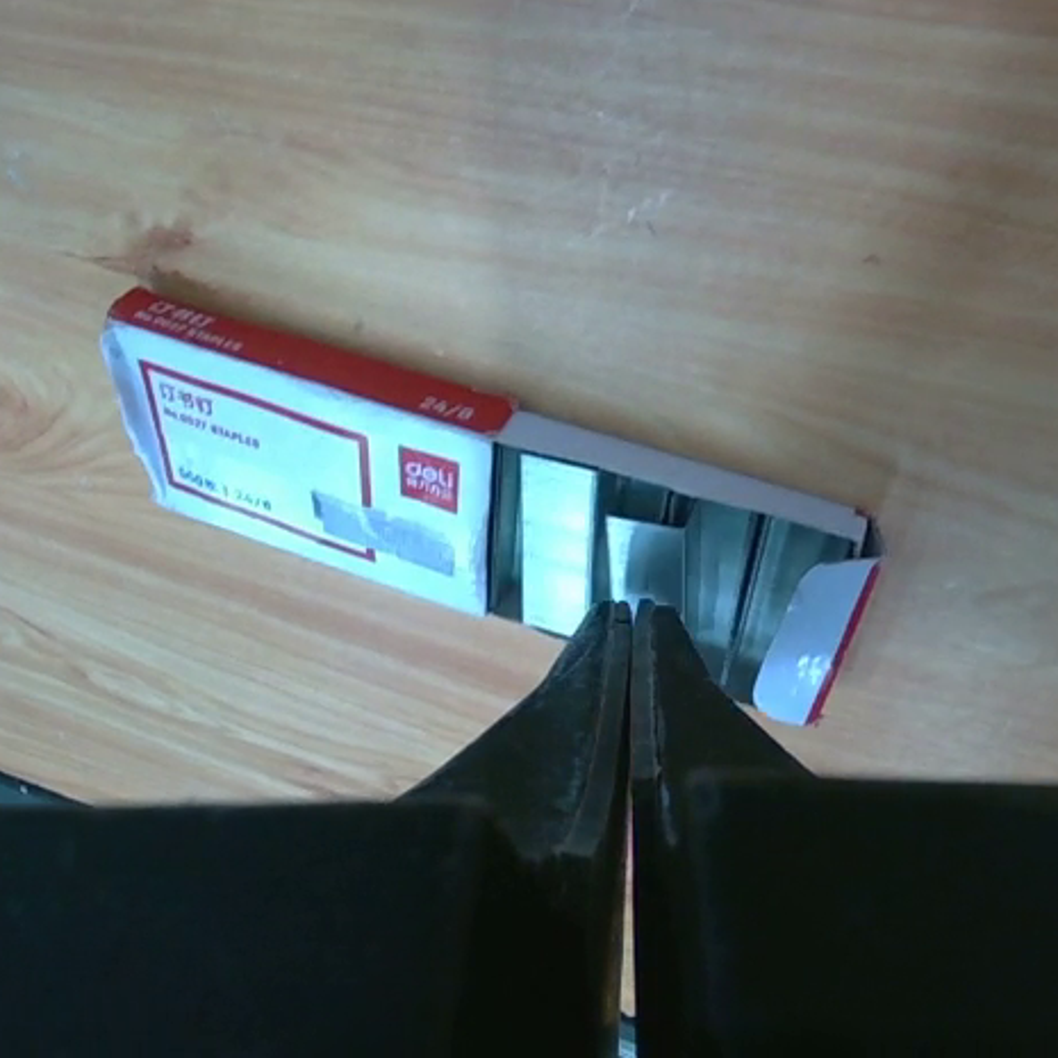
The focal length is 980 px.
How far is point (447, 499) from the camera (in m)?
0.150
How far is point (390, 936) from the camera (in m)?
0.031
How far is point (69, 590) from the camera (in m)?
0.230
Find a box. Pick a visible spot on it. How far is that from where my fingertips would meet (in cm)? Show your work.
Where the fingertips would meet: pixel (590, 625), depth: about 14.9 cm
Box: pixel (381, 467), depth: about 15.1 cm
Ahead = object depth - fingertip depth = 15.1 - 14.9 = 0.2 cm
Right of the fingertips: about -3.2 cm
Down from the fingertips: about -2.4 cm
Straight-line distance = sqrt(ahead^2 + right^2 + down^2) = sqrt(0.2^2 + (-3.2)^2 + (-2.4)^2) = 4.0 cm
